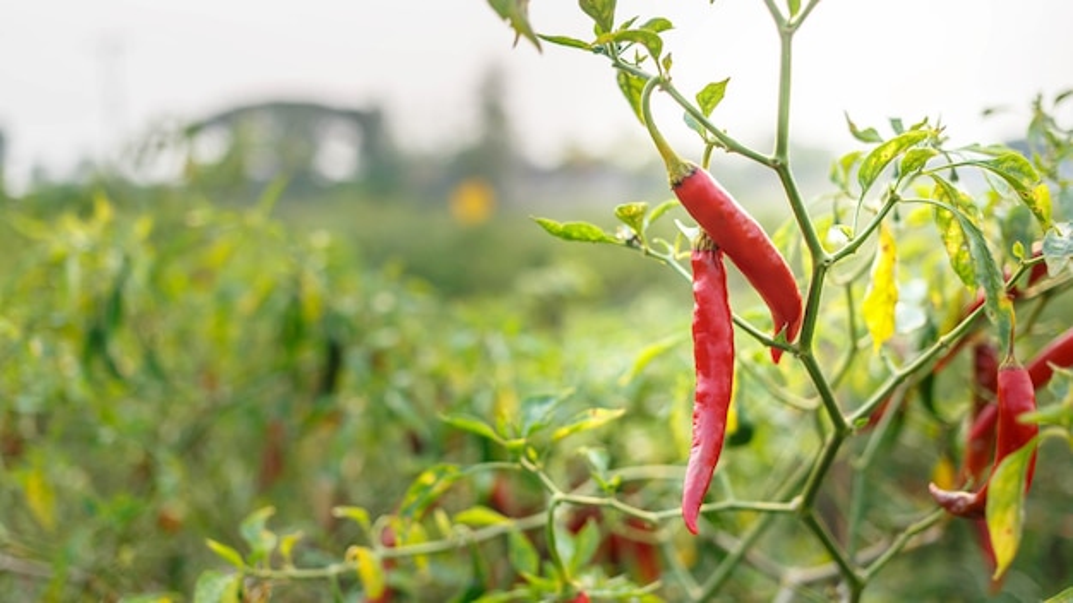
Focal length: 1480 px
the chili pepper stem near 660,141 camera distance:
0.481 meters
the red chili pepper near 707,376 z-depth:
0.509 meters
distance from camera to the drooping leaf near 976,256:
0.488 meters
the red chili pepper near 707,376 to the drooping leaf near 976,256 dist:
0.098 meters
